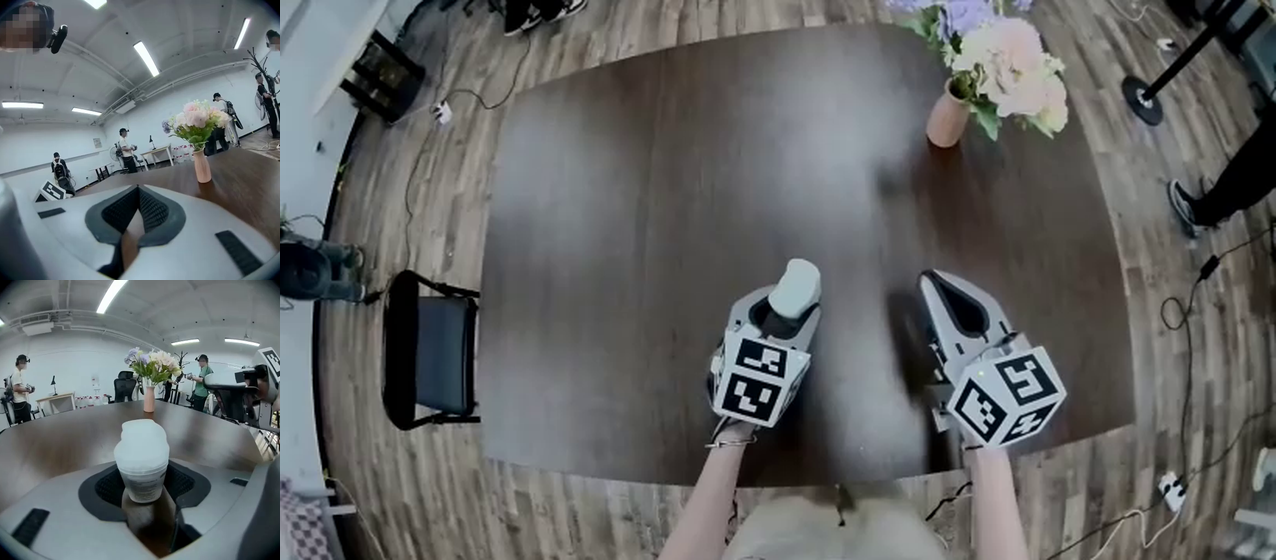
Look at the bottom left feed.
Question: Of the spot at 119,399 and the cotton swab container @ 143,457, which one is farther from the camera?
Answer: spot at 119,399

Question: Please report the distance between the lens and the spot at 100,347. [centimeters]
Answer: 217.1

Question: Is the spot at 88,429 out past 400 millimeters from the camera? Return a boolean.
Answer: False

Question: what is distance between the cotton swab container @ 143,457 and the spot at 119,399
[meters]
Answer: 1.706

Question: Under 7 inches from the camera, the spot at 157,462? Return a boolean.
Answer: True

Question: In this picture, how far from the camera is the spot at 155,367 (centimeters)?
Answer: 30.3

